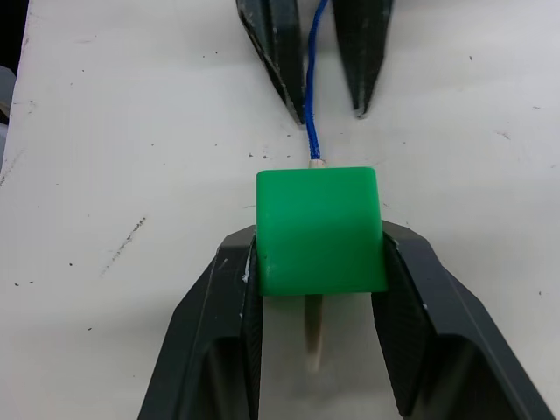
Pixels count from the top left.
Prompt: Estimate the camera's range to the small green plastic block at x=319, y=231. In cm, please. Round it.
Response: The small green plastic block at x=319, y=231 sits about 8 centimeters away.

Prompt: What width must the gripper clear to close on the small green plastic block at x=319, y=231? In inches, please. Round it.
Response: The small green plastic block at x=319, y=231: about 1 inch.

